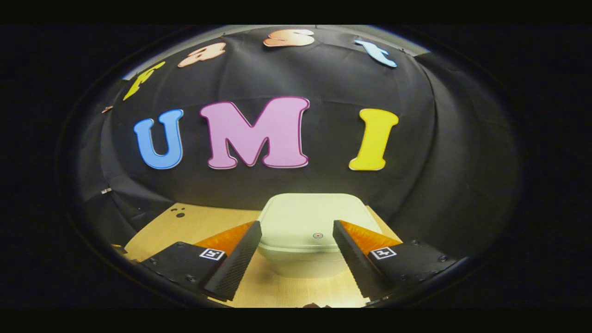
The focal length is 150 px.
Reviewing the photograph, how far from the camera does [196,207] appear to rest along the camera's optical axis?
0.718 m

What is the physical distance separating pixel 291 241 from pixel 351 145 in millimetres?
432

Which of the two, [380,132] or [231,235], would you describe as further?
[380,132]

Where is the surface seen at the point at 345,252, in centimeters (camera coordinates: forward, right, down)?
(10.3, 4.3, 8.2)

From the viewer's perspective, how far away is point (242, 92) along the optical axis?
0.386 metres

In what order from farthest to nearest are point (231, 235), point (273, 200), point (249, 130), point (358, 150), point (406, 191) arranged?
1. point (406, 191)
2. point (358, 150)
3. point (249, 130)
4. point (273, 200)
5. point (231, 235)

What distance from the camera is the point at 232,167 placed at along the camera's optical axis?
1.708ft

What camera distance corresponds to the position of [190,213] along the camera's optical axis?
642mm

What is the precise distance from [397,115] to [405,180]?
1.274 ft

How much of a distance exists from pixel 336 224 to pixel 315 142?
39.0cm

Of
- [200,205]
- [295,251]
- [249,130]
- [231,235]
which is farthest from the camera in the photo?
[200,205]

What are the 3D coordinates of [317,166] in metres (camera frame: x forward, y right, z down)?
(0.545, 0.080, -0.016)

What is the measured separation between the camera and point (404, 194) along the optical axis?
0.642 m

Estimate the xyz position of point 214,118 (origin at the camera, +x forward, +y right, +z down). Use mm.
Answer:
(407, -276, -200)

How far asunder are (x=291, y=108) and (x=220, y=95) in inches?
9.78

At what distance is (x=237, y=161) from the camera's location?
50.7 centimetres

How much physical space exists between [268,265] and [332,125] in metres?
0.584

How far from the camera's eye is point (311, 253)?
19.1 cm

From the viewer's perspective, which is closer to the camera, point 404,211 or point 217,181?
point 217,181

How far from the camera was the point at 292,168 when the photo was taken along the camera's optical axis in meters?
0.542

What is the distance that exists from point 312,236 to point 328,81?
19.52 inches

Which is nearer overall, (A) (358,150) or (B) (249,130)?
(B) (249,130)

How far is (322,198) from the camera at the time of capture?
36.3 centimetres
